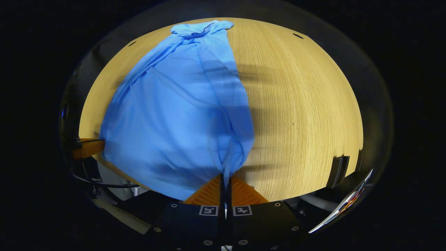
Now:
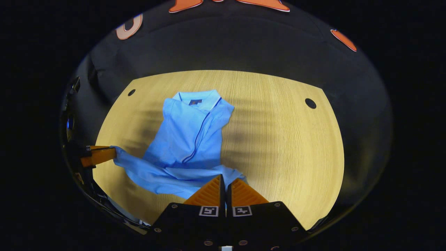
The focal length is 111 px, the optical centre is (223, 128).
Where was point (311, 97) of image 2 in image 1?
[299, 34]
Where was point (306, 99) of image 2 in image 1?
[295, 34]
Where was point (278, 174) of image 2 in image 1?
[288, 55]
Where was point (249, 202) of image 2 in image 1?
on the gripper
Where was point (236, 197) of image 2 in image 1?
on the gripper
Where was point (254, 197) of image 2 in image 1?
on the gripper
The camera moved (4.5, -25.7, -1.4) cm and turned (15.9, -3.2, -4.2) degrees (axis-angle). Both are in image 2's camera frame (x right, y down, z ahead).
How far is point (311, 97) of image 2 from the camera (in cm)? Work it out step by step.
Same point in image 1: (299, 34)
Lens distortion: too large to triangulate
Depth ≈ 35.5 cm
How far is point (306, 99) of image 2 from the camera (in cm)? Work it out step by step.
Same point in image 1: (295, 34)
Lens distortion: too large to triangulate
Depth ≈ 34.5 cm
